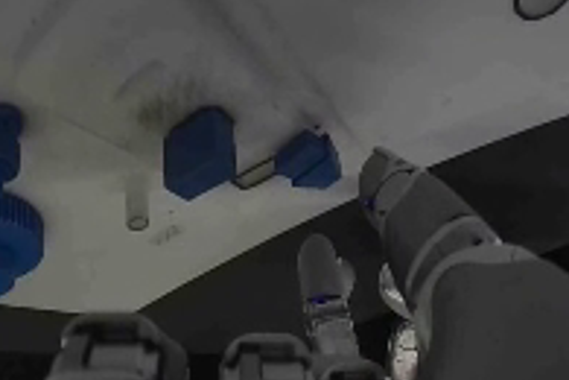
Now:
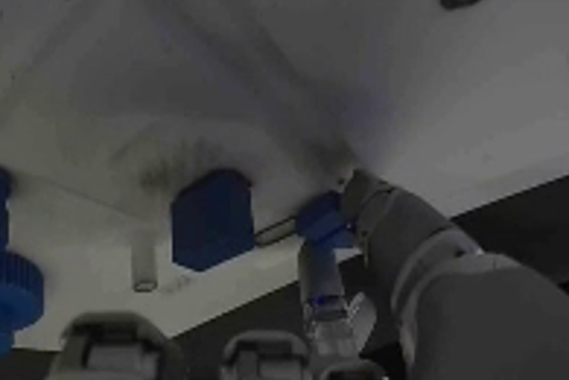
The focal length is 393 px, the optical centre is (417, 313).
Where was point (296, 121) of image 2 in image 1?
[272, 62]
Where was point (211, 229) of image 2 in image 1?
[197, 158]
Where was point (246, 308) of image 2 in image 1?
[231, 265]
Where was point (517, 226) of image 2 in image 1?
[492, 183]
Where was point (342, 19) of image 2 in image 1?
out of view
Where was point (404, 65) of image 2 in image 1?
[363, 11]
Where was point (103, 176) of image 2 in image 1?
[106, 113]
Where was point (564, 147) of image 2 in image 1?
[522, 96]
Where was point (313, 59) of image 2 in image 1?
[286, 6]
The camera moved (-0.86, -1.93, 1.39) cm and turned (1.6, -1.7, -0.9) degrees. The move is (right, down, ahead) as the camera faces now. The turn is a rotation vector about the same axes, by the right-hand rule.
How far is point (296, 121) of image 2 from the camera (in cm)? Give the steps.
In image 1: (272, 62)
Lens distortion: too large to triangulate
Estimated depth ~ 9.9 cm
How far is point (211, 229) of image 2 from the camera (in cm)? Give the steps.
In image 1: (197, 158)
Lens distortion: too large to triangulate
Estimated depth ~ 10.0 cm
